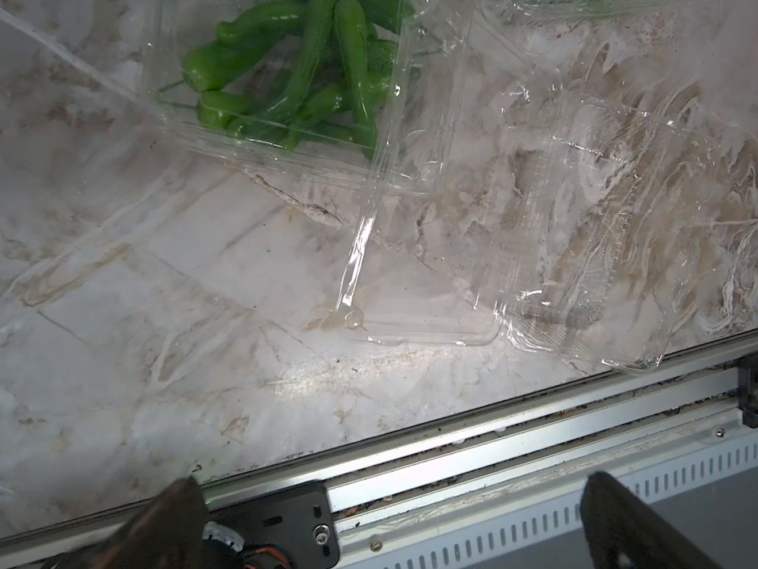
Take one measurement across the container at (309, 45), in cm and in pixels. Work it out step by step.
Actual span ≈ 21.4 cm
Endpoints: (151, 17), (459, 73)
Apparent span = √((459 − 151)² + (73 − 17)²) = 313 px
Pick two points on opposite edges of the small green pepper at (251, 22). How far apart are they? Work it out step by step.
Actual span ≈ 5.3 cm
Endpoints: (216, 28), (304, 13)
Apparent span = √((304 − 216)² + (28 − 13)²) = 89 px
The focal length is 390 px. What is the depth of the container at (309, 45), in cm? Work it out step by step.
Depth = focal length × actual span / apparent span = 390 × 21.4 / 313 = 26.7 cm
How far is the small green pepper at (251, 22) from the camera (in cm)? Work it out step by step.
Depth = focal length × actual span / apparent span = 390 × 5.3 / 89 = 23.2 cm
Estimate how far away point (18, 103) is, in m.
0.248
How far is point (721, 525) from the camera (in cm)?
40.6
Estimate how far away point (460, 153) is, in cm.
30.6
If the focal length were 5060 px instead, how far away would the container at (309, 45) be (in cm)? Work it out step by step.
Depth = focal length × actual span / apparent span = 5060 × 21.4 / 313 = 346.0 cm
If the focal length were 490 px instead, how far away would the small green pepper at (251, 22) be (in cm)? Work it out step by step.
Depth = focal length × actual span / apparent span = 490 × 5.3 / 89 = 29.2 cm
